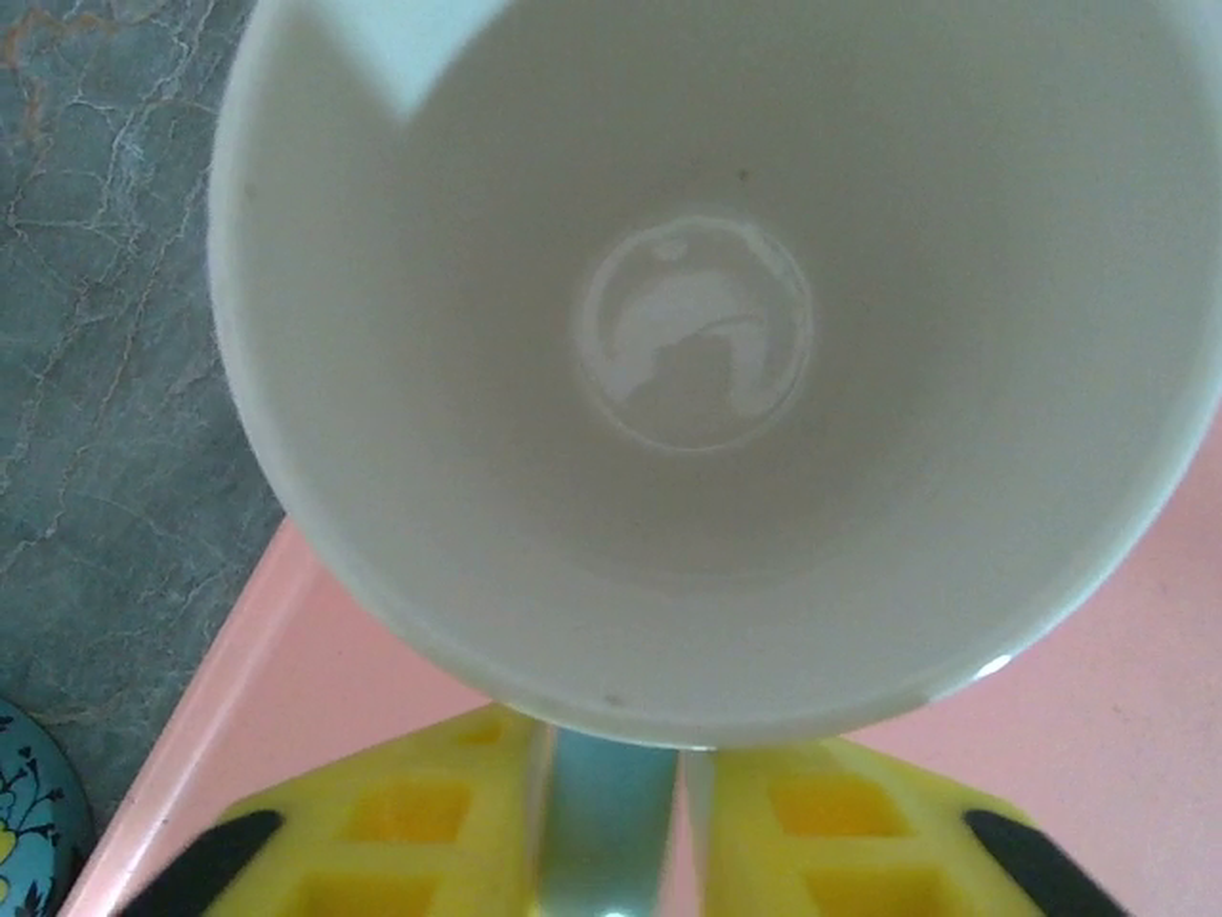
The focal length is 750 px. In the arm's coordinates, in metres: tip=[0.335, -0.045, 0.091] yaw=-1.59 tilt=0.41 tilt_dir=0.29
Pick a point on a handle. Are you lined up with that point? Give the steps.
Handle: pixel (604, 841)
Going straight down, the gripper lands at: (621, 733)
Gap right in the image ≈ 0.000 m
Gap up in the image ≈ -0.007 m
Image right, in the arm's axes = (cos(yaw), sin(yaw)) = (cos(-1.59), sin(-1.59)) = (-0.019, -1.000)
Image up, in the arm's axes = (-sin(yaw), cos(yaw)) = (1.000, -0.019)
Move = gap right × image right + gap up × image up = 0.000 × (-0.019, -1.000) + (-0.007) × (1.000, -0.019) = (-0.007, 0.000) m
Target = tip + move = (0.335, -0.045) + (-0.007, 0.000) = (0.328, -0.045) m
Length of the move = √((-0.007)² + 0.000²) = 0.007 m
Lined up (within 0.02 m)? 0.007 < 0.02, so yes
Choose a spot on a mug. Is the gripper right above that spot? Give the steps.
Mug: pixel (697, 363)
Going straight down, the gripper lands at: (621, 733)
Gap right in the image ≈ 0.008 m
Gap up in the image ≈ 0.048 m
Image right, in the arm's axes = (cos(yaw), sin(yaw)) = (cos(-1.59), sin(-1.59)) = (-0.019, -1.000)
Image up, in the arm's axes = (-sin(yaw), cos(yaw)) = (1.000, -0.019)
Move = gap right × image right + gap up × image up = 0.008 × (-0.019, -1.000) + 0.048 × (1.000, -0.019) = (0.048, -0.009) m
Target = tip + move = (0.335, -0.045) + (0.048, -0.009) = (0.383, -0.054) m
Length of the move = √(0.048² + (-0.009)²) = 0.049 m
Lined up (within 0.02 m)? 0.049 ≥ 0.02, so no
